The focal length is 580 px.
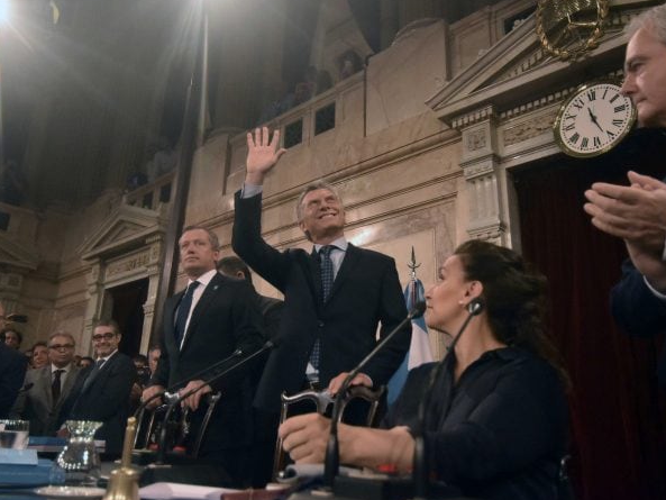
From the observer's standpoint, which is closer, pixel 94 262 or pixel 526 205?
pixel 526 205

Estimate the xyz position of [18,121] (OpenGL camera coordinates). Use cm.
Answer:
(-716, 292, -1295)

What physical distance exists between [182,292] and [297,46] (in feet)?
25.0

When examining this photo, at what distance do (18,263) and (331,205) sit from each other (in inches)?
405

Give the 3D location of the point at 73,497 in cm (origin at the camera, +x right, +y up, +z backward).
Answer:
(-45, -43, -100)

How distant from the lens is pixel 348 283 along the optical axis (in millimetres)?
2287

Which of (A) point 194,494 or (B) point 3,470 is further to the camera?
(B) point 3,470

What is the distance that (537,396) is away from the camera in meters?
1.07

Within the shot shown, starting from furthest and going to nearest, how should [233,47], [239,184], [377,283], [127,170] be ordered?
[127,170], [233,47], [239,184], [377,283]

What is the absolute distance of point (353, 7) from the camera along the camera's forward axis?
7.76 metres

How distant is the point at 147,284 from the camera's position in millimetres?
8646

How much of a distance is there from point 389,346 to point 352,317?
0.21 meters

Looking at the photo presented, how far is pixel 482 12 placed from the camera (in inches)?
214

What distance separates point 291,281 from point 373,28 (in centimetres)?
613

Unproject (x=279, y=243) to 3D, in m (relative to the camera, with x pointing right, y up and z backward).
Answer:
(-0.61, 0.08, -6.50)

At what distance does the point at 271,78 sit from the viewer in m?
9.48

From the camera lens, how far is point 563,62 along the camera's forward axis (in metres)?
4.28

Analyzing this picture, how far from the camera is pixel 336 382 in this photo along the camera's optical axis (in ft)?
5.52

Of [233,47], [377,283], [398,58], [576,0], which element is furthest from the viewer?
[233,47]

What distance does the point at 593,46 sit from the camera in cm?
412

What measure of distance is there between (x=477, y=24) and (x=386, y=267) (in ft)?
12.9

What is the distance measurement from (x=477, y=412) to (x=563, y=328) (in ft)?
11.3

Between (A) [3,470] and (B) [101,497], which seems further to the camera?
(A) [3,470]
